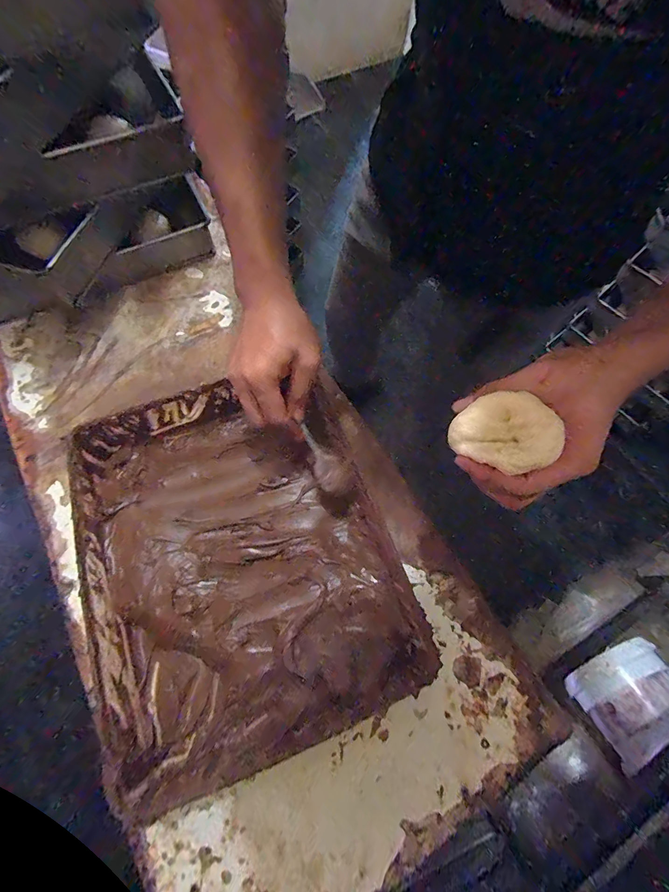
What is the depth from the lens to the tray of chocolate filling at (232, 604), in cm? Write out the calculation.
Opposite edges: (128, 408), (284, 760)
Physical span parallel to the image plane ~ 40.6 cm
Span in pixels = sqrt((284 - 128)**2 + (760 - 408)**2) = 385 px
Focal length ~ 370 px
Distance from the camera = focal length * physical span / span in pixels = 370 * 40.6 / 385 = 39.0 cm
